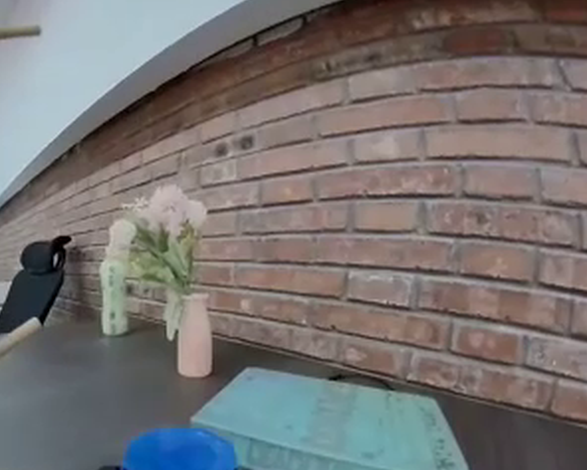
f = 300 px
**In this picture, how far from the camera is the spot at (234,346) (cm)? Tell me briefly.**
The camera depth at the spot at (234,346) is 60.1 centimetres.

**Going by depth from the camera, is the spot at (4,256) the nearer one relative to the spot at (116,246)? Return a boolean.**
false

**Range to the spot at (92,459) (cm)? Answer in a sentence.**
The spot at (92,459) appears at a camera distance of 17.4 centimetres.

